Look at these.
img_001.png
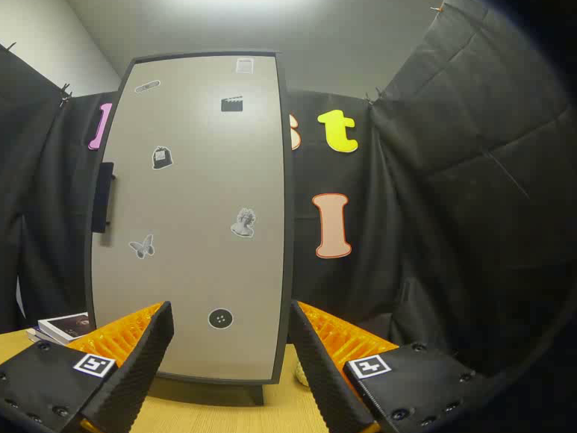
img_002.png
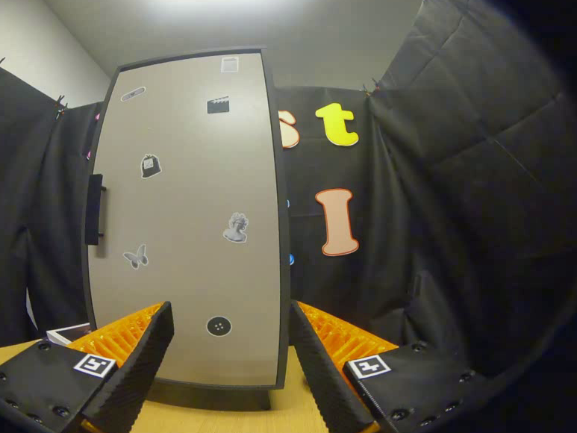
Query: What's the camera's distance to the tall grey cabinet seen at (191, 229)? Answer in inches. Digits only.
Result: 13.4
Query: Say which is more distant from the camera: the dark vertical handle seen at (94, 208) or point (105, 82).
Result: point (105, 82)
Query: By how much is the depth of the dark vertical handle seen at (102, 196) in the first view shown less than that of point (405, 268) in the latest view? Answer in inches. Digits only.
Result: 14.6
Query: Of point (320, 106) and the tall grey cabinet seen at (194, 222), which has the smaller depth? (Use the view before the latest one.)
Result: tall grey cabinet seen at (194, 222)
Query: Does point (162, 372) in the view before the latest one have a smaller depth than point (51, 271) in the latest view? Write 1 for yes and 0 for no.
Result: 1
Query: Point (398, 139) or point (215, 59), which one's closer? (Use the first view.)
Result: point (215, 59)
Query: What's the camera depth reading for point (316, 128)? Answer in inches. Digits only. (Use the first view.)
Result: 43.0
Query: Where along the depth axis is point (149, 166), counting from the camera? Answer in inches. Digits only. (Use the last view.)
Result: 13.5
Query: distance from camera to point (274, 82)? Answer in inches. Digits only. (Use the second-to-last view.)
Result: 16.6
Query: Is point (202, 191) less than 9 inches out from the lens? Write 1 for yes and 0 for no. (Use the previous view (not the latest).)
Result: 0
